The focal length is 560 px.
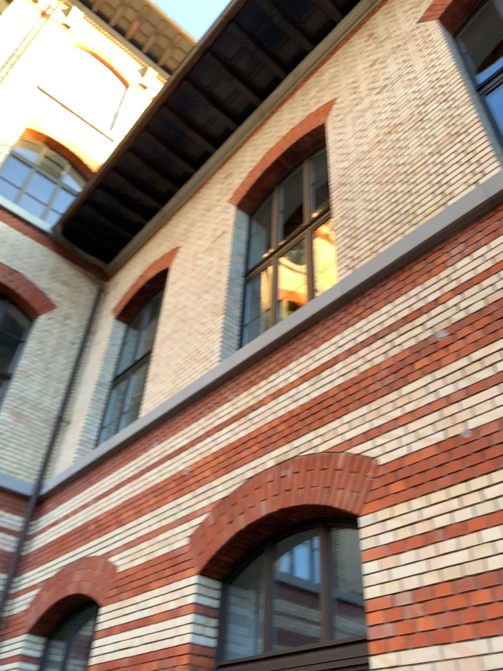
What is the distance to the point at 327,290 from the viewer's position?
4.88m

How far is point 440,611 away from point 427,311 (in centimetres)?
189

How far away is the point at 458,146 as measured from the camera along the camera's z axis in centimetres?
445

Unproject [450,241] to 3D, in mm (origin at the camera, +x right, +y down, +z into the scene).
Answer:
(1443, -632, 4035)

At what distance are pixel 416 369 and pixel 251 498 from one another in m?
1.65

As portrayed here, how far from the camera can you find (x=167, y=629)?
4359 millimetres

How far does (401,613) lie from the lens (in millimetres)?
2984

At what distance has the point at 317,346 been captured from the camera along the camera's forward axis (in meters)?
4.69

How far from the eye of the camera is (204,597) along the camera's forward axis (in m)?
4.52

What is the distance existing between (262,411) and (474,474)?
210 centimetres

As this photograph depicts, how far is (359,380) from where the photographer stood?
4.11 metres

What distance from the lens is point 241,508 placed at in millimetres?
4426

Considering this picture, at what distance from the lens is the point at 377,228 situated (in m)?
4.79

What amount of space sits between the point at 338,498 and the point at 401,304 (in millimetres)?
1474

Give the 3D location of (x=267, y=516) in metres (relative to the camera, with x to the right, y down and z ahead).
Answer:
(0.13, 1.42, 4.23)

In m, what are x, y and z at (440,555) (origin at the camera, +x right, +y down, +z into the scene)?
(1.01, 1.20, 2.97)
